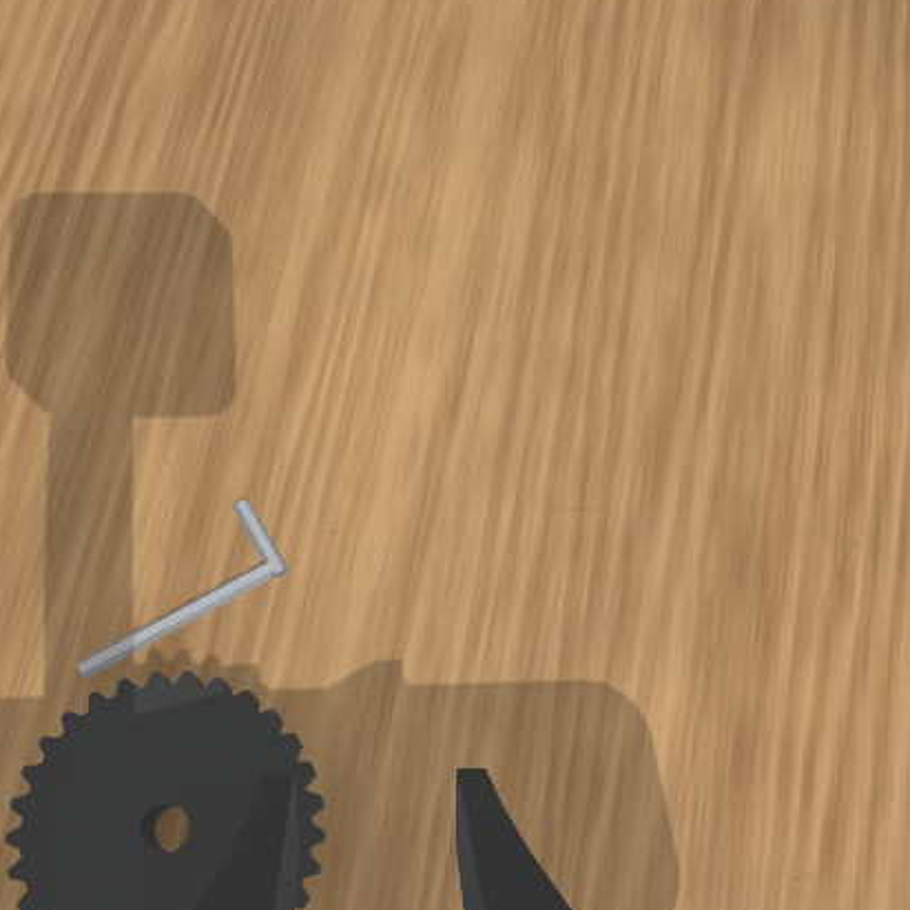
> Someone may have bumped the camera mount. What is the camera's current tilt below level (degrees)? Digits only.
67
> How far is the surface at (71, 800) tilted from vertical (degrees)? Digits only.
90
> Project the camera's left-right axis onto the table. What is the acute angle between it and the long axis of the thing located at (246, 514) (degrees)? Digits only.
31
